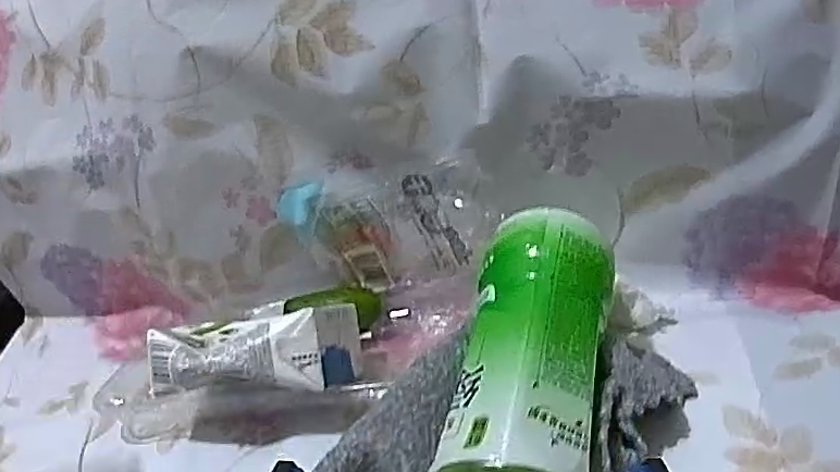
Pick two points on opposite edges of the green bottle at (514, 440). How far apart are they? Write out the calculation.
Real span ≈ 5.9 cm
Endpoints: (443, 424), (590, 457)
Span in pixels = √((590 - 443)² + (457 - 424)²) = 151 px
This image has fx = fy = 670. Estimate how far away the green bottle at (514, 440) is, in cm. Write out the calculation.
Distance from the camera = focal length · real span / span in pixels = 670 · 5.9 / 151 = 26.2 cm
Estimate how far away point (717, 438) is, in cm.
30.9
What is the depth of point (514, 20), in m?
0.350
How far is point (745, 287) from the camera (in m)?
0.417
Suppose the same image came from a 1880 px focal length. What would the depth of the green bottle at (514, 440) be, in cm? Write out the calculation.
Distance from the camera = focal length · real span / span in pixels = 1880 · 5.9 / 151 = 73.5 cm
